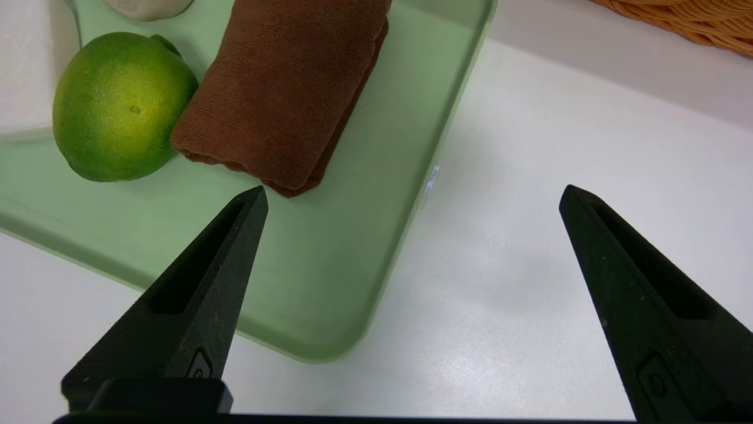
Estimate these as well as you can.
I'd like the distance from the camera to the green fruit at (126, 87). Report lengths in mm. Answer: 186mm
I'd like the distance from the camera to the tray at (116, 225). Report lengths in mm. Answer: 246mm
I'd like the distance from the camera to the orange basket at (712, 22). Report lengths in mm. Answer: 207mm
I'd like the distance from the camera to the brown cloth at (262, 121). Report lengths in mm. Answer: 186mm
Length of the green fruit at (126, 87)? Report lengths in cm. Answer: 8.0cm
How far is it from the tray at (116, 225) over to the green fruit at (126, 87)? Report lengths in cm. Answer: 10.4cm
